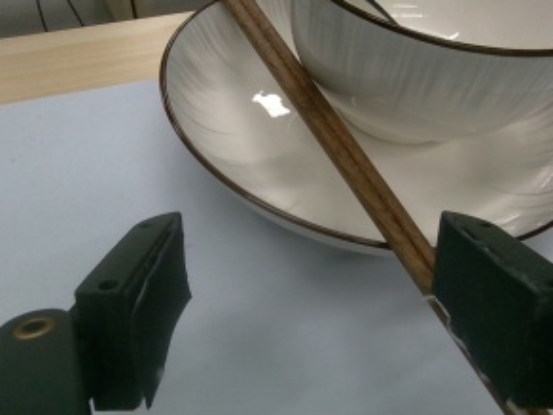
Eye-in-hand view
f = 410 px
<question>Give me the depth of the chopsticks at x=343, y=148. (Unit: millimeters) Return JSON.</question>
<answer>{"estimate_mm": 135}</answer>
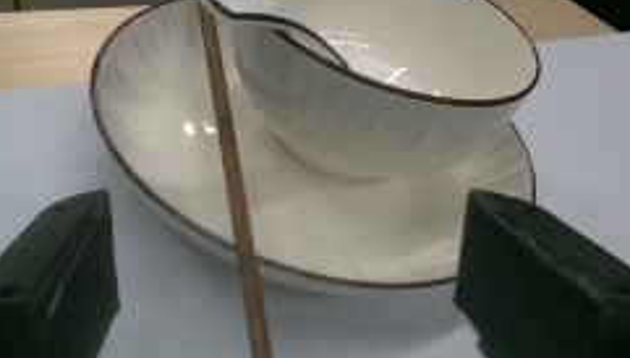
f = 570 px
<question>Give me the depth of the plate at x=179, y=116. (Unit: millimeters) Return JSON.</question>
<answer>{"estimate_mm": 236}</answer>
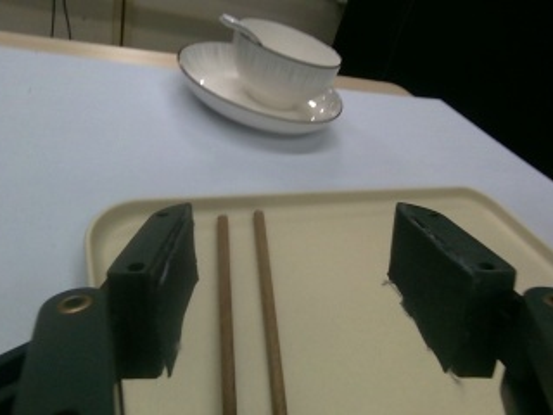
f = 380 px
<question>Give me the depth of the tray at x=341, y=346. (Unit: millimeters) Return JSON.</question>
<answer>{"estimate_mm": 211}</answer>
